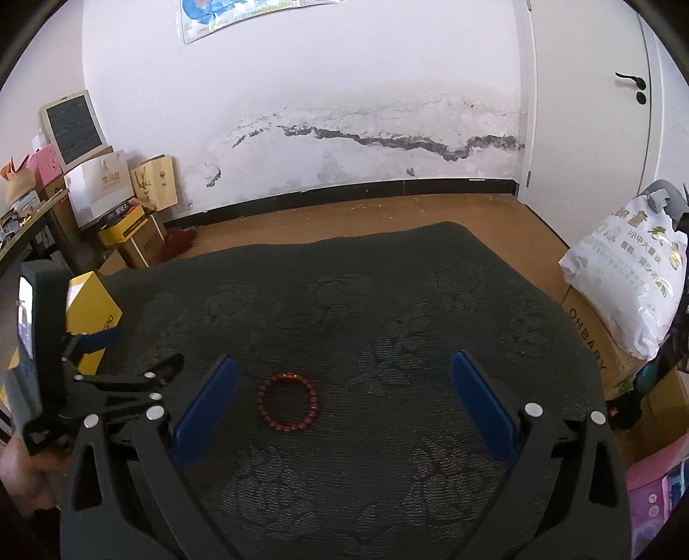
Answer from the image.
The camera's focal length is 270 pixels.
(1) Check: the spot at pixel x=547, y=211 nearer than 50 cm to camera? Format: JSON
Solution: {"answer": false}
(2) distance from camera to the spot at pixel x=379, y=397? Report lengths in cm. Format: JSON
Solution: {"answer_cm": 23.6}
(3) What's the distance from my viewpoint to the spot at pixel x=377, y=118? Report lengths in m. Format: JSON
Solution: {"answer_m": 1.254}
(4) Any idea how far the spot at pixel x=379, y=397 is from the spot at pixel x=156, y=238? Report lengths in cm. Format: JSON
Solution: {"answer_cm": 170.2}
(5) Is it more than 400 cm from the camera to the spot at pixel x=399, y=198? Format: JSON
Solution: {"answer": false}
